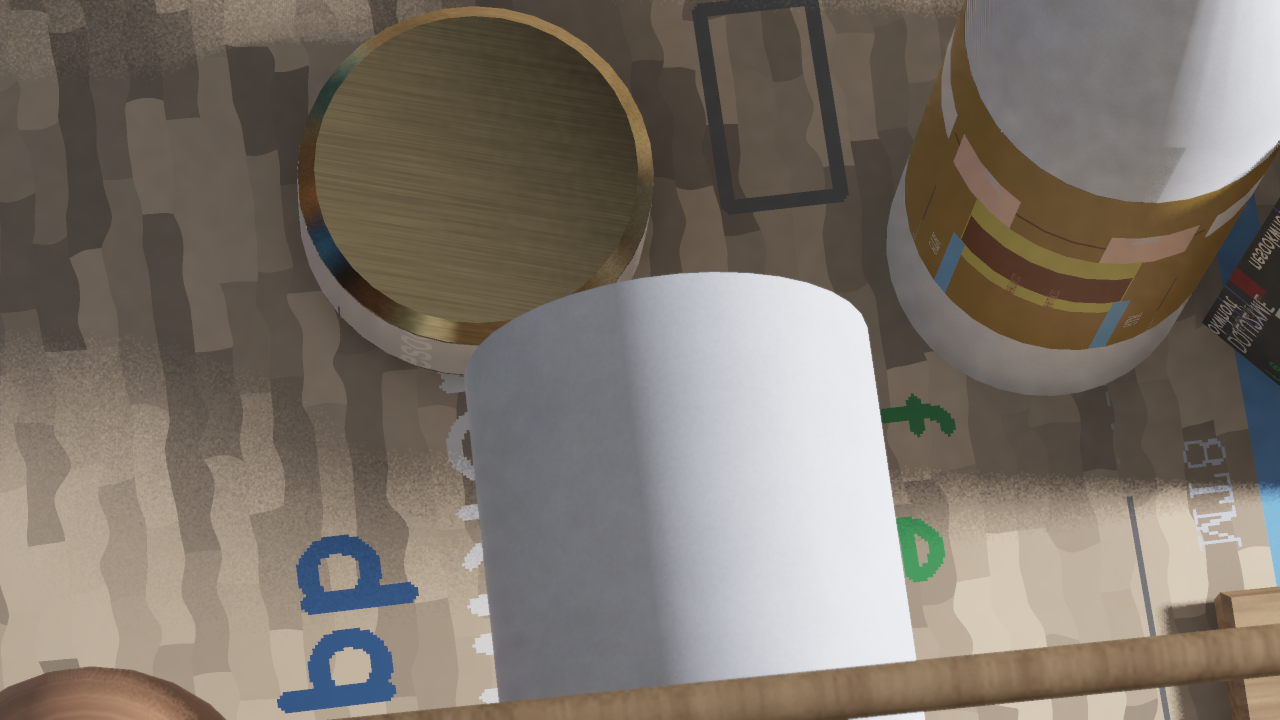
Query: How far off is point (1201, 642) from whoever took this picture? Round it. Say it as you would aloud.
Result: seventy-two centimetres
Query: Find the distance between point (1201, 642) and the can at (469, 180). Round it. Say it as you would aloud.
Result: thirty-seven centimetres
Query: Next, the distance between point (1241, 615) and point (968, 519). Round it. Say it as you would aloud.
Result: seven centimetres
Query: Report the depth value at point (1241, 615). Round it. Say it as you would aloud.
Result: one hundred six centimetres
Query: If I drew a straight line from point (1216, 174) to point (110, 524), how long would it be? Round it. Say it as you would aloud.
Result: twenty-nine centimetres
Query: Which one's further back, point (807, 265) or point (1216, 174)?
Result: point (807, 265)
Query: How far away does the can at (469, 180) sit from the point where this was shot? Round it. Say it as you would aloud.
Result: one hundred five centimetres
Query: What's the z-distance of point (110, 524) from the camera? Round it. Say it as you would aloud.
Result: one hundred six centimetres
